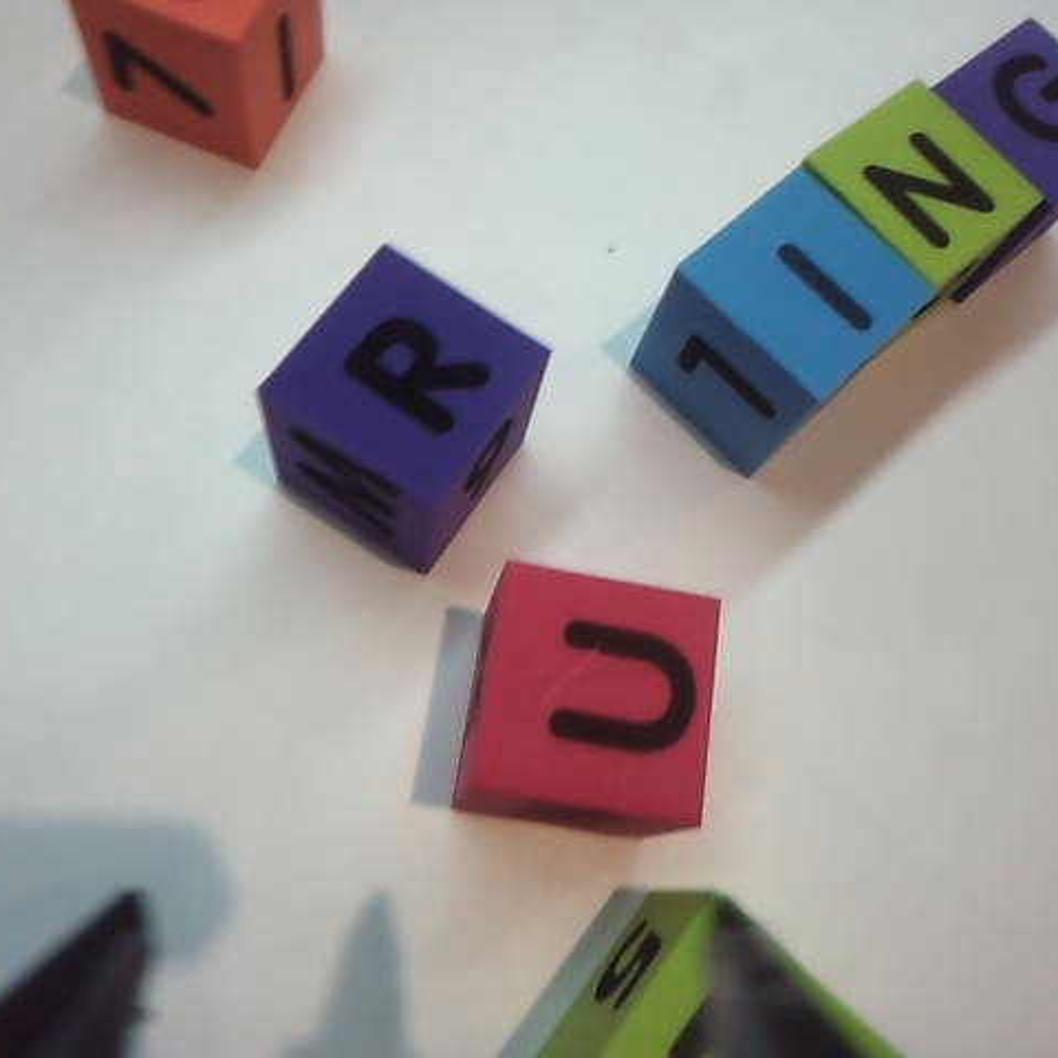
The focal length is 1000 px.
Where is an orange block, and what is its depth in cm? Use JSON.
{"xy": [201, 65], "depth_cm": 27.4}
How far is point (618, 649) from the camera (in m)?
0.223
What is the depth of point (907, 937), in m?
0.258
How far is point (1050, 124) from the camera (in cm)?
29.1
